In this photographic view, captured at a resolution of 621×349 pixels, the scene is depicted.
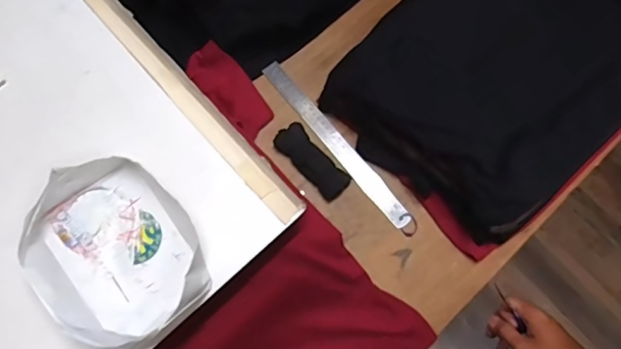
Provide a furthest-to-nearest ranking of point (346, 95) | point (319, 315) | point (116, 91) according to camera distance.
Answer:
point (346, 95)
point (319, 315)
point (116, 91)

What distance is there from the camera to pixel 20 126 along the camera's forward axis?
0.585m

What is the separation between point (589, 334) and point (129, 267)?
142.6 cm

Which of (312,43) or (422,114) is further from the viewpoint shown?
(312,43)

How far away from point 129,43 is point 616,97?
25.95 inches

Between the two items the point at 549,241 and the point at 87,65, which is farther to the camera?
the point at 549,241

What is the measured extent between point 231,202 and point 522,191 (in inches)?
15.45

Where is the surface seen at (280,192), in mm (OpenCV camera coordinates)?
(-35, 21, 572)

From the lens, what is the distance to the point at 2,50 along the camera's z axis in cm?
61.1

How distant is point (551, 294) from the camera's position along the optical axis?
1.486 meters

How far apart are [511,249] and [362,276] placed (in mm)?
234

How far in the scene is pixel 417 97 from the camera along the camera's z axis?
0.681m

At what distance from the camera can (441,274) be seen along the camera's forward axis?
71.1 cm

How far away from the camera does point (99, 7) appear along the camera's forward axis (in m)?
0.625

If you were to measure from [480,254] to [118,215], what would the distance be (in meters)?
0.483

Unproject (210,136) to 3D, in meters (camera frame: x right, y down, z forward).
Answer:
(-0.119, -0.045, 0.583)

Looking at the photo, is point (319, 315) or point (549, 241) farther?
point (549, 241)

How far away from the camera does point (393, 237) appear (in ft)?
2.370

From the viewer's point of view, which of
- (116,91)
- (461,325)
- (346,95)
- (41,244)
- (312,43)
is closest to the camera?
(41,244)

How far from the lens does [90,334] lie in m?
0.488

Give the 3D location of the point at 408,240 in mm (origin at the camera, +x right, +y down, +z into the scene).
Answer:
(144, 97, 722)

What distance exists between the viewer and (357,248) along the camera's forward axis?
0.718 meters

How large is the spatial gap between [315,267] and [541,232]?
1123mm
